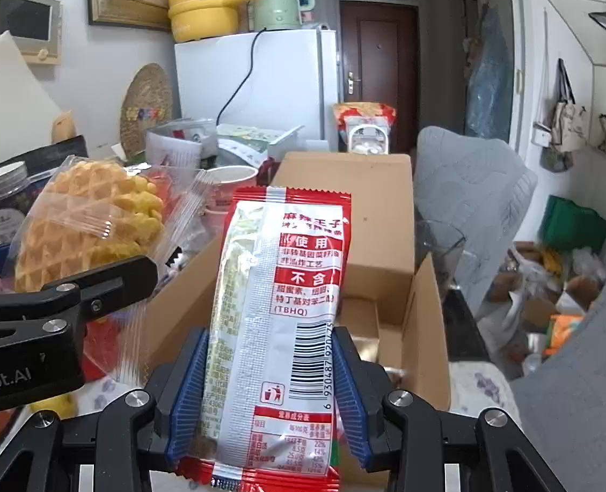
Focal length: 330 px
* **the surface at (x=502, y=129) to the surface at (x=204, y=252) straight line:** 75 inches.
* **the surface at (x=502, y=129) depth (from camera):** 63 inches.
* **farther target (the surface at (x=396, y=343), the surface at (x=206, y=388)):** The surface at (x=396, y=343).
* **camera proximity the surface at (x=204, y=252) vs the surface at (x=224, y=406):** The surface at (x=224, y=406).
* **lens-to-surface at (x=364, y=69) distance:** 131 inches.
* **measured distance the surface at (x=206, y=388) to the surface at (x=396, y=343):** 13 inches.
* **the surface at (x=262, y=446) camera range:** 4 inches.
